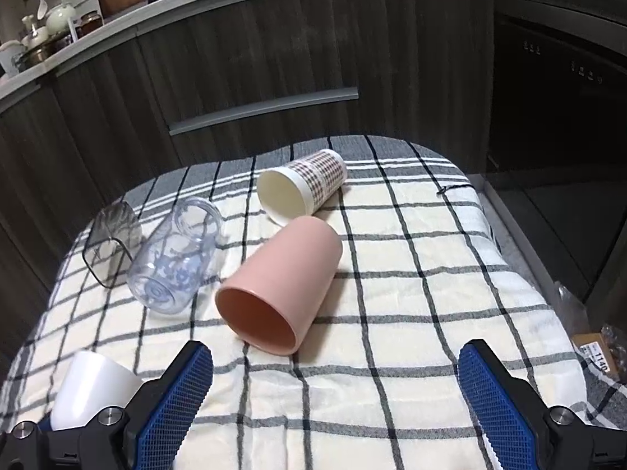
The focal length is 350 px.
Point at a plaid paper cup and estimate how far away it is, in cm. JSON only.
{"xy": [302, 190], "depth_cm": 35.0}
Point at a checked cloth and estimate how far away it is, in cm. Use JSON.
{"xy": [386, 426], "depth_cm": 21.4}
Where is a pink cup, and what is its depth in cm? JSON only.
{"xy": [282, 289], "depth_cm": 23.7}
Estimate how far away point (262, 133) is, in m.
0.991
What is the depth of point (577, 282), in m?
0.618
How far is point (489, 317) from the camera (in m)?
0.266
